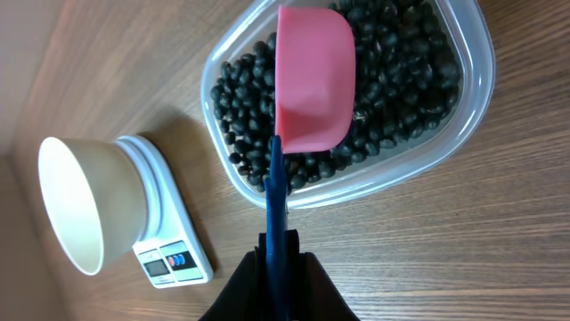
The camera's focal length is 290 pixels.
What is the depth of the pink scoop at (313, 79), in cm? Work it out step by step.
Real size ≈ 3.6 cm
Edges: (276, 79), (354, 79)
Size in the image = 354 - 276 = 78 px
Distance = focal length * real size / size in the image = 290 * 3.6 / 78 = 13.4 cm
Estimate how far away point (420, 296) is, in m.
0.217
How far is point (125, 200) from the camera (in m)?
0.315
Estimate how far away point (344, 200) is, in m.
0.163
